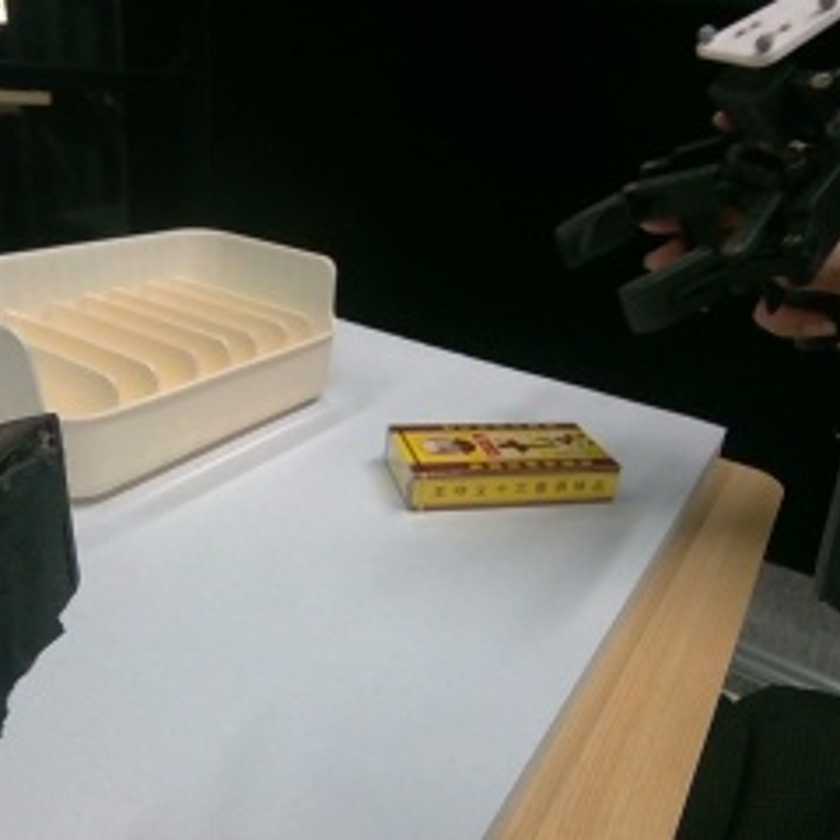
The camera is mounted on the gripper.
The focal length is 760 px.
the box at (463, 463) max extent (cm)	12.7
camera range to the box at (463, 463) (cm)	40.9
